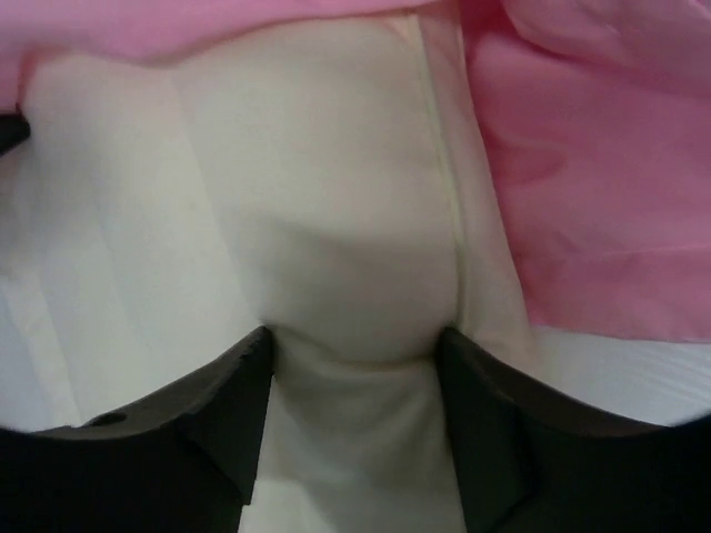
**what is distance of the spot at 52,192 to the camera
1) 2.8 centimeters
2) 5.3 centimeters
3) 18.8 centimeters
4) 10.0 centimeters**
3

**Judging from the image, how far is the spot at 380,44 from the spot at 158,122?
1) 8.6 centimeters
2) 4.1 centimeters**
1

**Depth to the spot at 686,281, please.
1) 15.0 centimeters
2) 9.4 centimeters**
1

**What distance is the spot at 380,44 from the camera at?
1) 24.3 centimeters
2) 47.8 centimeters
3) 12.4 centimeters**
3

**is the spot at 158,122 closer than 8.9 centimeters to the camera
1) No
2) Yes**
1

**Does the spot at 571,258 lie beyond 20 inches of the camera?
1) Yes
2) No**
2

